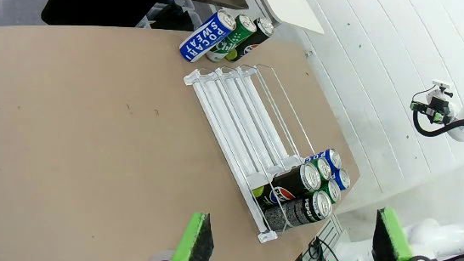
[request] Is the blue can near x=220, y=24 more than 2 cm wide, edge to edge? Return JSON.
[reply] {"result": true}
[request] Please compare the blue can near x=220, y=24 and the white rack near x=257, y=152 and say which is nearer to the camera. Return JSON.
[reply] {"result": "blue can"}
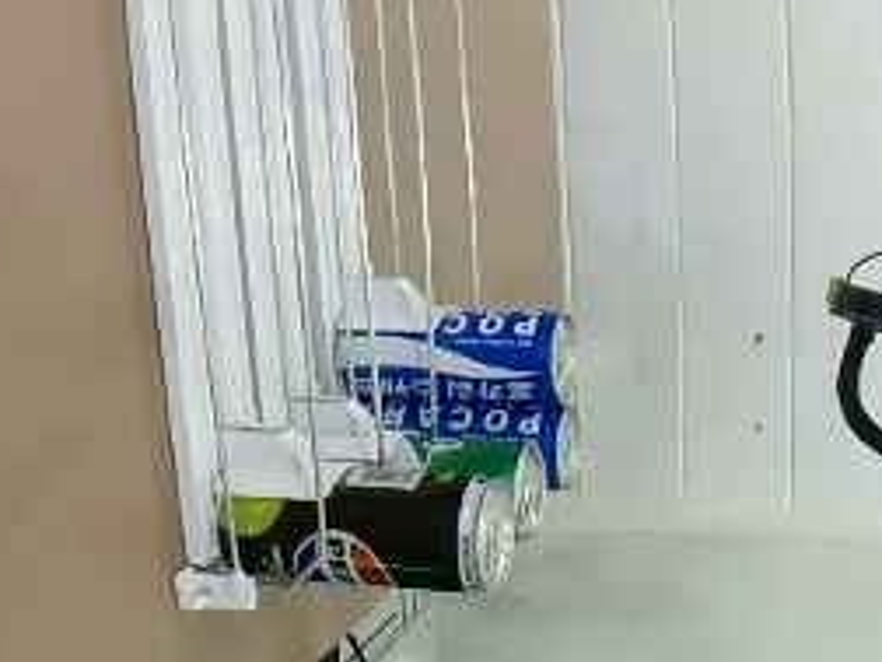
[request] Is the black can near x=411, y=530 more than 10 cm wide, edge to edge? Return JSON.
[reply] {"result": false}
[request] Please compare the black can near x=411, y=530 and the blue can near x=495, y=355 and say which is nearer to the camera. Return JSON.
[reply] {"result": "black can"}
